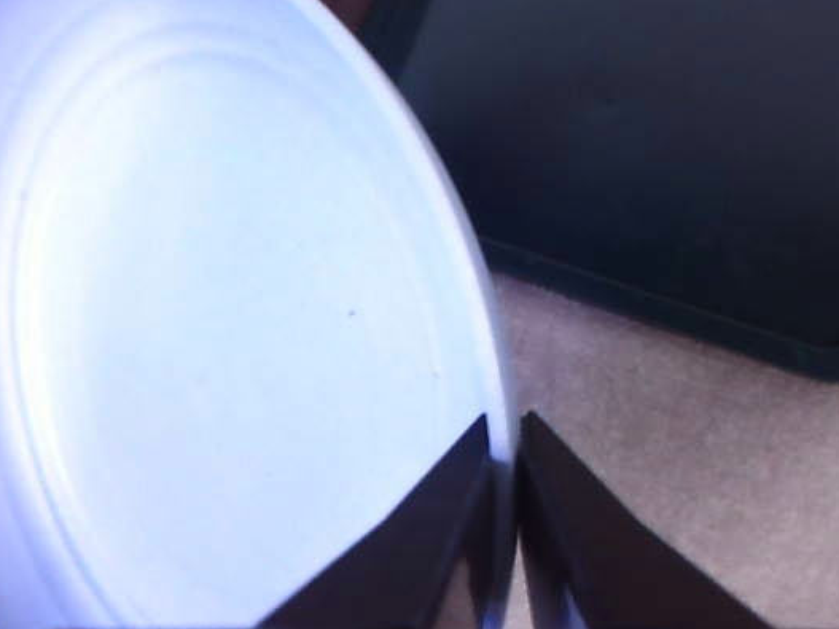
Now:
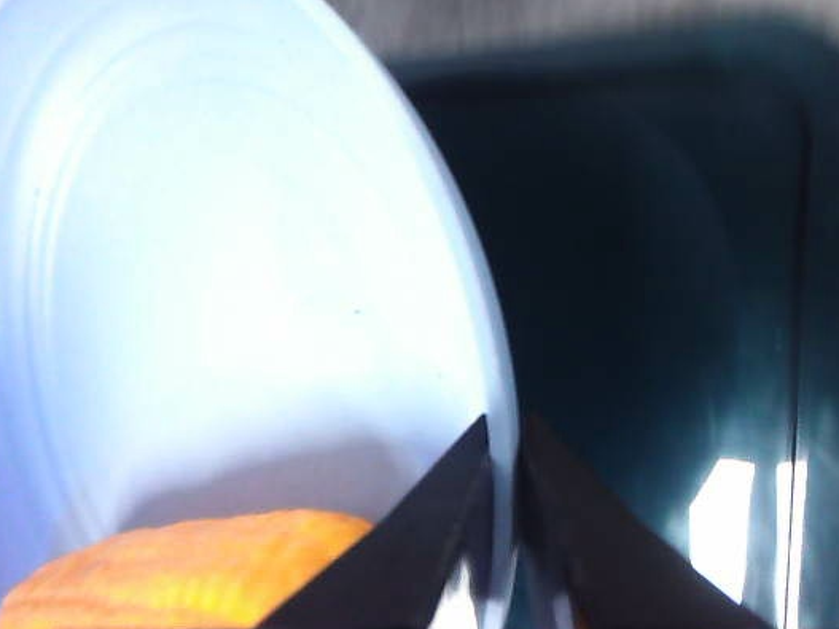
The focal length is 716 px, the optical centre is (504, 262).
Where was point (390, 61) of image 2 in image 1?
out of view
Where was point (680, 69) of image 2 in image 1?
out of view
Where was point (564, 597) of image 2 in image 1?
on the gripper
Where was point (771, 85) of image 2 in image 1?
out of view
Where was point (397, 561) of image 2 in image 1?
on the gripper
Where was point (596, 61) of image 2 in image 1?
out of view
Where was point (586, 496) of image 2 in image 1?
on the gripper
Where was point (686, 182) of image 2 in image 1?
out of view
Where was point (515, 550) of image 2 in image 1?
on the gripper
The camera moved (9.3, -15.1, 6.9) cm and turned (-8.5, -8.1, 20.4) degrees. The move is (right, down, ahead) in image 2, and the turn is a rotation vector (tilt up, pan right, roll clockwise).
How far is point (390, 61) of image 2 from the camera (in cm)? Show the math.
Match in image 1: out of view, so can't triangulate
Estimated depth ~ 20.3 cm
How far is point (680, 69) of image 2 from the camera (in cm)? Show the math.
Match in image 1: out of view, so can't triangulate
Estimated depth ~ 16.2 cm
